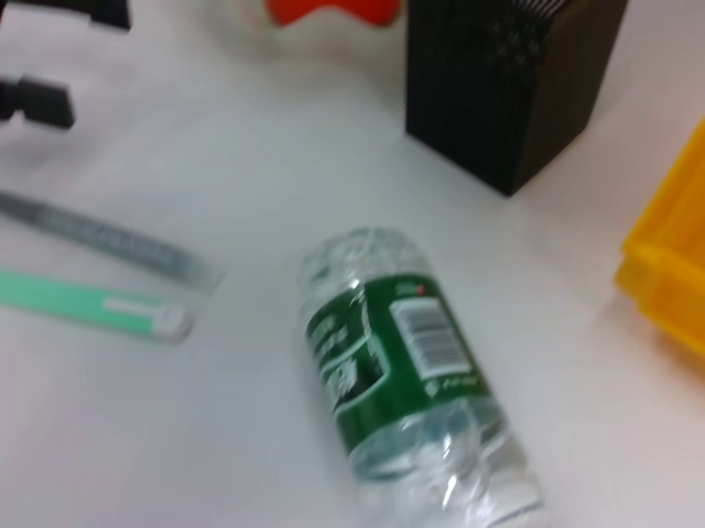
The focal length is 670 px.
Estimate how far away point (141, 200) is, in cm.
35.5
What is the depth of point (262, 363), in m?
0.30
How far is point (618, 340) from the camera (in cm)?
29.8
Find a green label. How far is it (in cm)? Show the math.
Location: (380, 352)
Edges: (321, 382), (457, 327)
Size in pixels = sqrt((457 - 321)**2 + (382 - 327)**2) = 147 px
Actual size ~ 5.4 cm
Depth = focal length * actual size / size in pixels = 670 * 5.4 / 147 = 24.6 cm
